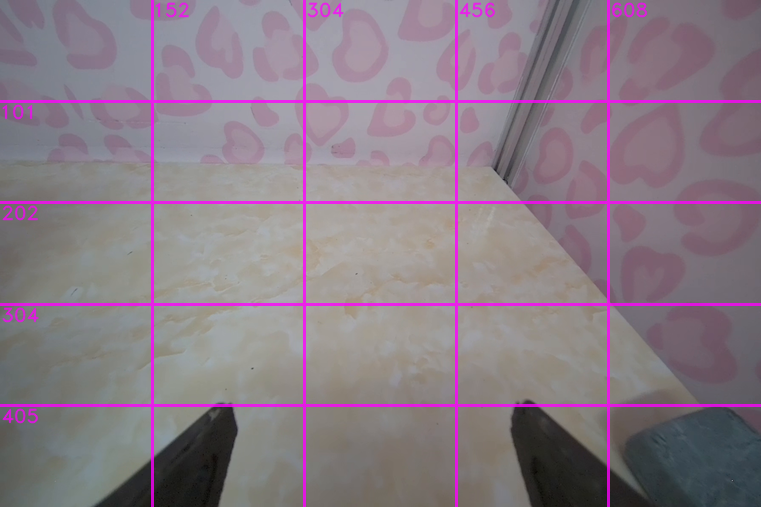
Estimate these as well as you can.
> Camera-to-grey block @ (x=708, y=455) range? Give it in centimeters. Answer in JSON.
{"answer_cm": 15.0}
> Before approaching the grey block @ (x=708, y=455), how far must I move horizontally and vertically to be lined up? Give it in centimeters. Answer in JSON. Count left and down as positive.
{"left_cm": -17.7, "down_cm": 6.6}
